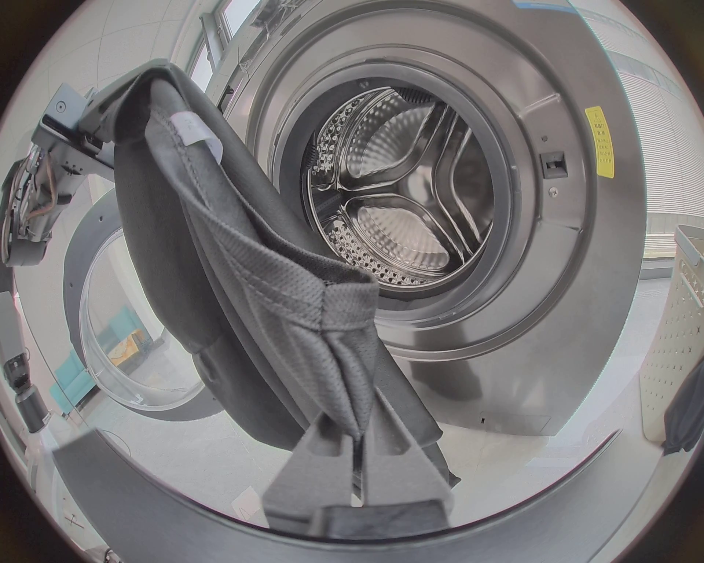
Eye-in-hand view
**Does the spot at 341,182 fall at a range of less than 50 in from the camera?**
yes

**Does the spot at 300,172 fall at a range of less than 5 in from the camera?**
no

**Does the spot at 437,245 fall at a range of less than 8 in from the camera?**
no

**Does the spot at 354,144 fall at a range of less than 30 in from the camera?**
yes

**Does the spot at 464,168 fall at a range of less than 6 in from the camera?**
no

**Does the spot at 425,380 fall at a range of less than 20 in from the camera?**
yes

